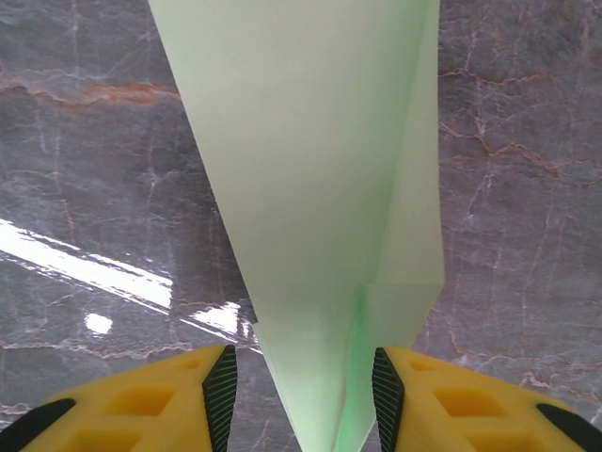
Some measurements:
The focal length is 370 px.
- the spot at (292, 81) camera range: 0.114 metres
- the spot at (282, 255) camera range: 0.127 metres
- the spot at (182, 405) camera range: 0.062 metres
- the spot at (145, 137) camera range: 0.111 metres
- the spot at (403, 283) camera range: 0.137 metres
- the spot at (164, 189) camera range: 0.115 metres
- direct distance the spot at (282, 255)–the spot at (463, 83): 0.085 metres
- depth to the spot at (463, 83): 0.125 metres
